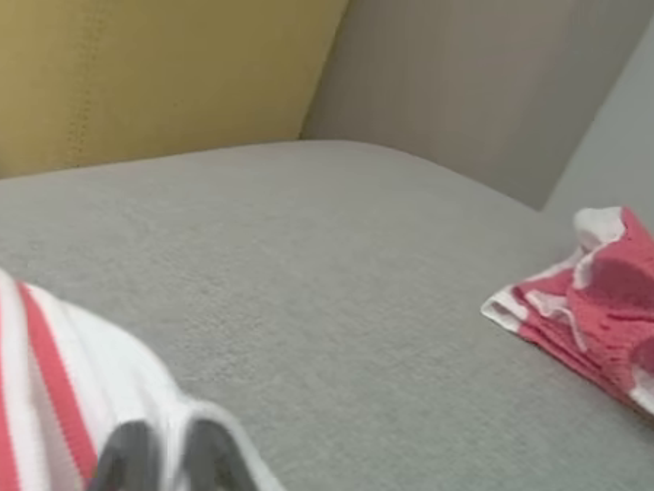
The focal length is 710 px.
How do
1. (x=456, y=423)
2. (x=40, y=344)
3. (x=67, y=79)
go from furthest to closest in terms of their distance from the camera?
(x=67, y=79) → (x=456, y=423) → (x=40, y=344)

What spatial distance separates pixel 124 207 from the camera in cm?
36.1

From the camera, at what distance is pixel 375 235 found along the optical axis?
0.43m

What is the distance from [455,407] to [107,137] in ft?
1.19

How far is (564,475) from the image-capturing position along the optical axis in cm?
28.1

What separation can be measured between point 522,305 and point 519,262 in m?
0.09

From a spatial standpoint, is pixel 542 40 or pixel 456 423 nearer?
pixel 456 423

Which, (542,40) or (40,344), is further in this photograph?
(542,40)

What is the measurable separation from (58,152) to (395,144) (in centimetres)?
31.9

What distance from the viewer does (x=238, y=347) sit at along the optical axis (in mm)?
274

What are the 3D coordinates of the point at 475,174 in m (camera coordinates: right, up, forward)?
(0.126, 0.059, 0.690)

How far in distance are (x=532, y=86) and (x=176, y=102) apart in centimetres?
29.1

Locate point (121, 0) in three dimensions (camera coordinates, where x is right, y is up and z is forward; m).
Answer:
(-0.139, 0.166, 0.499)

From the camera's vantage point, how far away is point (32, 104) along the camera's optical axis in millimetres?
525

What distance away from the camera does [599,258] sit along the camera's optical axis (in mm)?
384

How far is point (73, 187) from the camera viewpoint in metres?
0.37

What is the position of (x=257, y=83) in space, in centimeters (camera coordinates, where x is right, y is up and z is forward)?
(-6.1, 13.5, 63.8)

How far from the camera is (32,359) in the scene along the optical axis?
0.356 ft

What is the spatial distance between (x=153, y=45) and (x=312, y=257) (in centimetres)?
24.5

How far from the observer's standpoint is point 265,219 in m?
0.40

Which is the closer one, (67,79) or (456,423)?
(456,423)

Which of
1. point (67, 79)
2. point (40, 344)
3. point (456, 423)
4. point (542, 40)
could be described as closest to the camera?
point (40, 344)

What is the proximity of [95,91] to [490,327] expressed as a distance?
0.33 m
